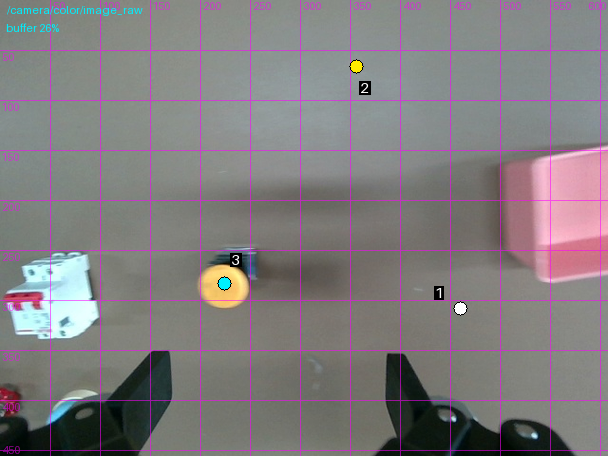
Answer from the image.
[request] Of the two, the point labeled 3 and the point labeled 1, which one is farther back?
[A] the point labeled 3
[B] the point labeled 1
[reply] B
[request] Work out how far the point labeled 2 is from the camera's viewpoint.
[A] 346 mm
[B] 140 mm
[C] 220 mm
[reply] A
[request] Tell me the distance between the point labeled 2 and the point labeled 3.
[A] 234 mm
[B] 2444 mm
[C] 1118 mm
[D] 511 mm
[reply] A
